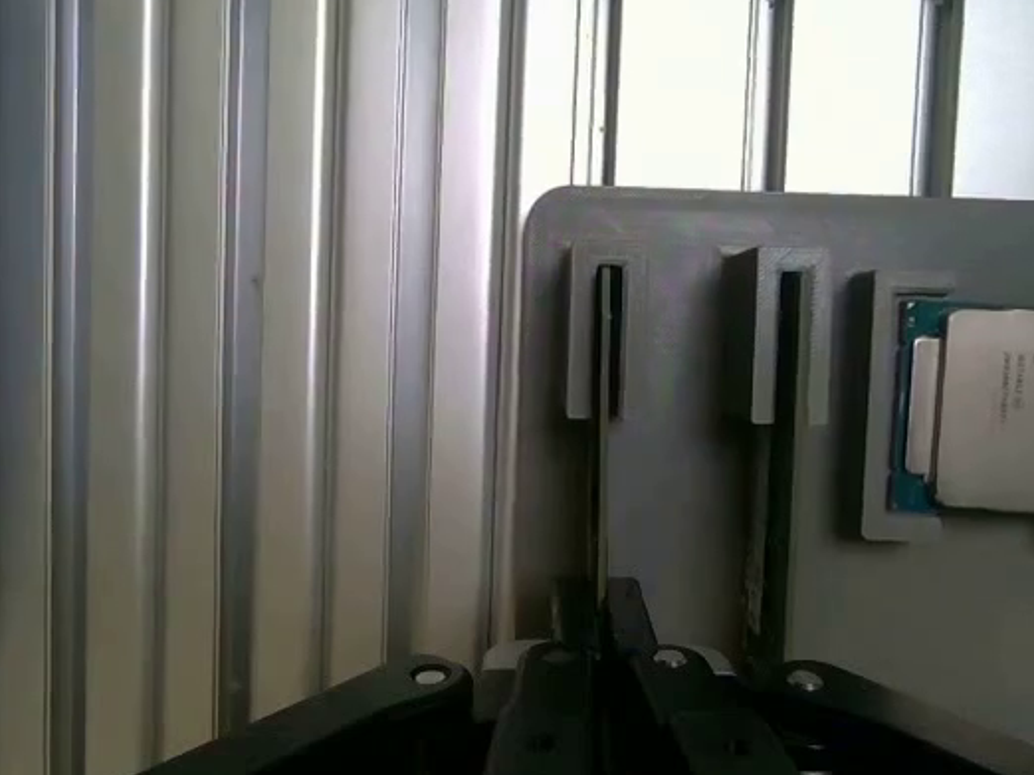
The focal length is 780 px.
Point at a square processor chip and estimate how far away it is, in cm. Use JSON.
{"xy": [1017, 403], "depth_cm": 16.1}
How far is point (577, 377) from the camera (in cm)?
15.9
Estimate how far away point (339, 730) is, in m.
0.091
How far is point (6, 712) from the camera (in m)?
0.183
